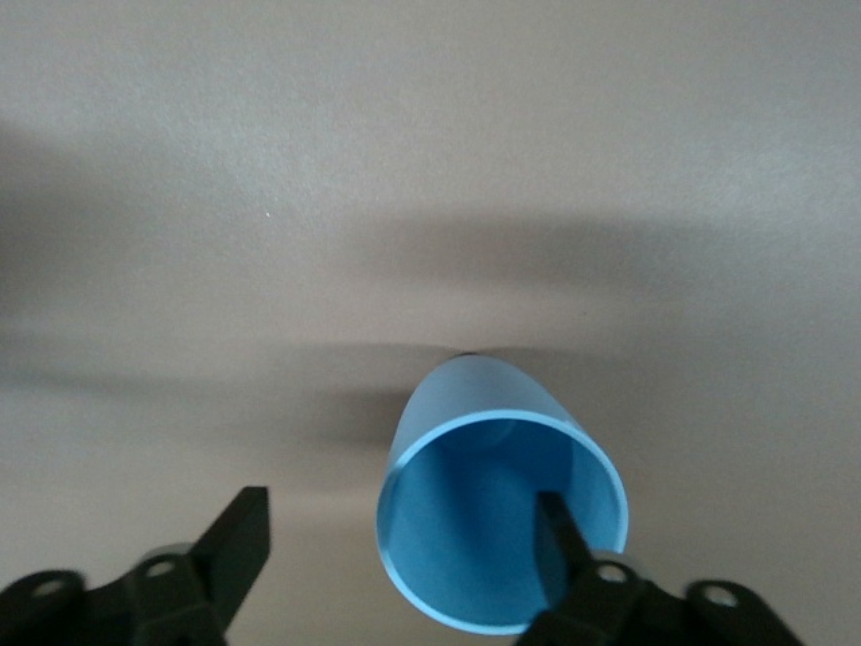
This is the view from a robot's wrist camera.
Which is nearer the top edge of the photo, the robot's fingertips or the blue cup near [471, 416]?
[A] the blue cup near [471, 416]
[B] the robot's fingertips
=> [A] the blue cup near [471, 416]
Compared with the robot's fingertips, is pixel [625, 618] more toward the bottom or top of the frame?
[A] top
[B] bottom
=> [B] bottom
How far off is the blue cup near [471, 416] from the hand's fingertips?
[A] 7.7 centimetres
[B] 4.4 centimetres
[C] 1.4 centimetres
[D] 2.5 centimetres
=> [B] 4.4 centimetres
